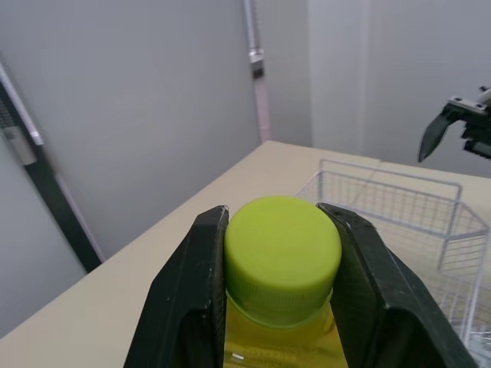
In the real world, how wide is the yellow cap @ x=281, y=243 (cm)? Format: JSON
=> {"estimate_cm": 2.8}
